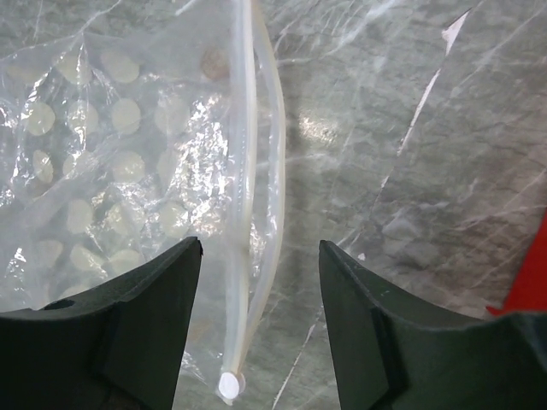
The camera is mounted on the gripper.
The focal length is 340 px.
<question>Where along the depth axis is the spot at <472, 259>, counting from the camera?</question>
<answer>228 millimeters.</answer>
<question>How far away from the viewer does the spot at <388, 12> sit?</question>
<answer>222 millimeters.</answer>
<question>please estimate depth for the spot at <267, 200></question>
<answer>254 millimeters.</answer>
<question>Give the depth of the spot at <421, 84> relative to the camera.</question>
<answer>223 millimeters.</answer>
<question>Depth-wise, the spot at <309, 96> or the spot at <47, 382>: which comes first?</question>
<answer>The spot at <47, 382>.</answer>
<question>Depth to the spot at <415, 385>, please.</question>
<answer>57 millimeters.</answer>
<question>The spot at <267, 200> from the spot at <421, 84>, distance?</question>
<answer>133 millimeters.</answer>
